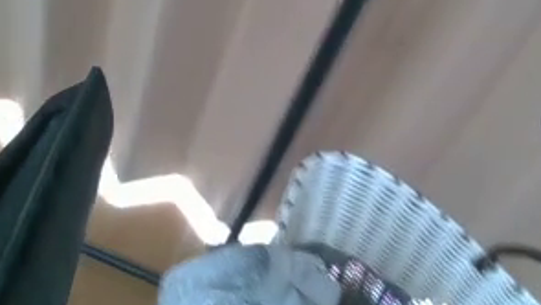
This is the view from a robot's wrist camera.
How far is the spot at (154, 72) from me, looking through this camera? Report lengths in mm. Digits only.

931

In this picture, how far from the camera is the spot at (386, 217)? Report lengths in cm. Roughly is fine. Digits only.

74

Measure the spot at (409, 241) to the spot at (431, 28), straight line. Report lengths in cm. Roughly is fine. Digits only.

29

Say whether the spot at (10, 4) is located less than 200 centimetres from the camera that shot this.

Yes.

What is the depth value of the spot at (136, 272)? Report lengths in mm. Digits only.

945

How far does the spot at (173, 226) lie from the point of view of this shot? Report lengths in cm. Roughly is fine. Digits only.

102

